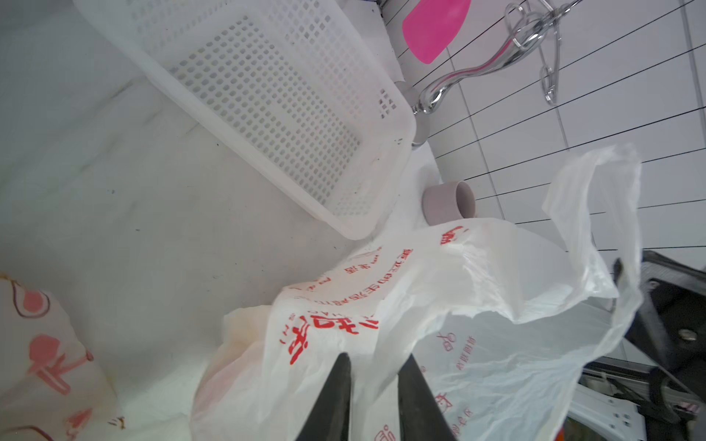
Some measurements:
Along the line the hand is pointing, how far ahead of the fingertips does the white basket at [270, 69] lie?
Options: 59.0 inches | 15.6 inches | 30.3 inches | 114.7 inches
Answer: 15.6 inches
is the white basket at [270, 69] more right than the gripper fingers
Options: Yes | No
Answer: No
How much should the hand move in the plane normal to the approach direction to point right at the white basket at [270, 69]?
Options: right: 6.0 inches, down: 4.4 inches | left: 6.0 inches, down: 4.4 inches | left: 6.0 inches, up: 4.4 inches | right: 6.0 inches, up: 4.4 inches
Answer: left: 6.0 inches, up: 4.4 inches
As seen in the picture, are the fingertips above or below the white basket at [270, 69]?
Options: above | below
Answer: below
